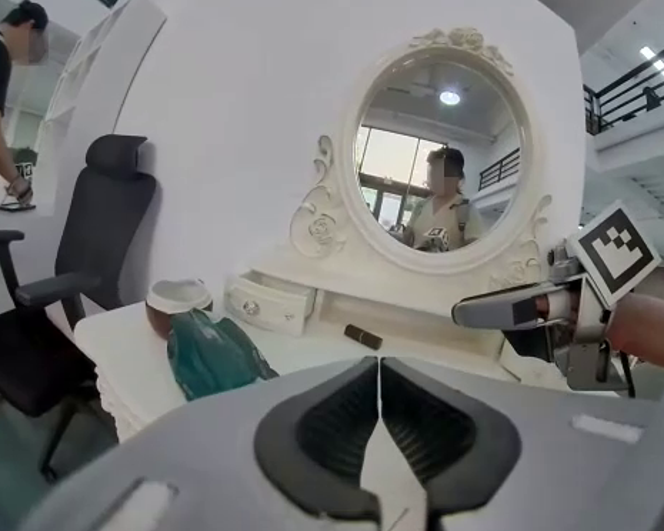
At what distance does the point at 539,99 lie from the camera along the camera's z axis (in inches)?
12.81

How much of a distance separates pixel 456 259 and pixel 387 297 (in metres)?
0.196

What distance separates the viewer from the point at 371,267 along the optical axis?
1.682ft

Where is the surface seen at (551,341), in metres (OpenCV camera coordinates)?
(0.205, 0.079, 0.136)

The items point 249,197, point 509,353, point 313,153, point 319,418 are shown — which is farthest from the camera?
point 249,197

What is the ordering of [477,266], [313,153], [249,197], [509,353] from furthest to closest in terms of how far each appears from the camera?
[249,197] → [313,153] → [477,266] → [509,353]

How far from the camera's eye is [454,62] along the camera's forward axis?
1.263ft

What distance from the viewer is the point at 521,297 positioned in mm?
139

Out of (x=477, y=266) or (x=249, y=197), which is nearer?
(x=477, y=266)

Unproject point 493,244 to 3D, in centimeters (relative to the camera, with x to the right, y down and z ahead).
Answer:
(37.3, -4.6, 41.3)

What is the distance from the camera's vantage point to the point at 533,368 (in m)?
0.251

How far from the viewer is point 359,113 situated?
458 millimetres

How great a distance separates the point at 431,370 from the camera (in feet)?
0.283

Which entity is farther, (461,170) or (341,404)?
(461,170)

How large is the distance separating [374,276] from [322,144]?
13.77 inches

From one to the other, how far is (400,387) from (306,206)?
489mm

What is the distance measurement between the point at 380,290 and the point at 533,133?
572mm

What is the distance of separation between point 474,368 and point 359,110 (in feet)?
2.073

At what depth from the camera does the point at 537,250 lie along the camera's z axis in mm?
390

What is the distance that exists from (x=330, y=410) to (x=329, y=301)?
15.45 inches

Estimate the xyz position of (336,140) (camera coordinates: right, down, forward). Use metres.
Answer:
(0.002, -0.302, 0.478)

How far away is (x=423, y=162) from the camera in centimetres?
48.3

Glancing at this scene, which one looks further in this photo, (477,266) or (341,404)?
(477,266)
